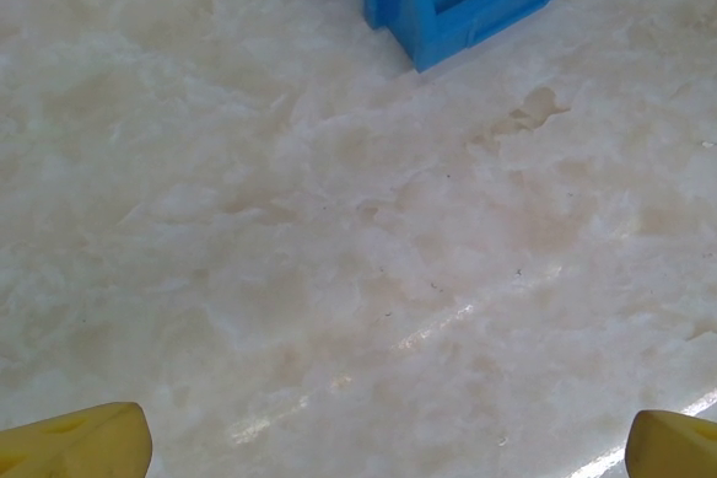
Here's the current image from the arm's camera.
<question>Is the arm lined up on the blue bin seen at column 464, row 6, give or take 40mm?</question>
<answer>no</answer>
<question>How deep is the blue bin seen at column 464, row 6 relative to the fingertips, in the gripper's pointing direction? Tell me briefly.</question>
<answer>About 283mm.</answer>
